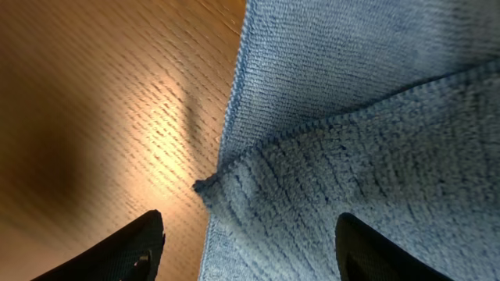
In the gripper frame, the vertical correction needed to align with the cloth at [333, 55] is 6.0cm up.
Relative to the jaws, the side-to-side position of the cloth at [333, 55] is 3.3cm to the right.
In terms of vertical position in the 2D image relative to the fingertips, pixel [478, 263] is further down.
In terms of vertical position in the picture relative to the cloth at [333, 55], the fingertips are further down.
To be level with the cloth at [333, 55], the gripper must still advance 3.1cm.
